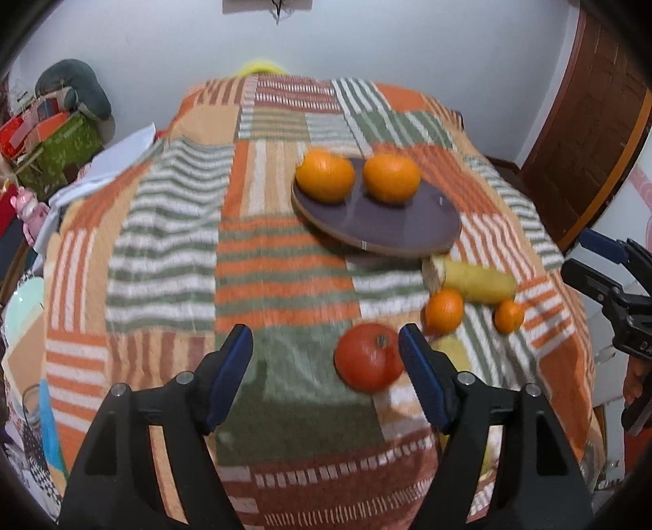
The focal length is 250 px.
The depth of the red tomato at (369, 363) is 14.1 cm.
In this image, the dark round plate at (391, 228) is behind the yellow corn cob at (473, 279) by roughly 5.2 cm.
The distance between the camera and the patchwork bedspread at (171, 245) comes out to 20.5 cm.
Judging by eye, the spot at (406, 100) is 46.6 cm from the camera.
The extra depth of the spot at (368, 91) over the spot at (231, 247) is 26.4 cm.
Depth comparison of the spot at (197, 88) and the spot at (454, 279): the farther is the spot at (197, 88).
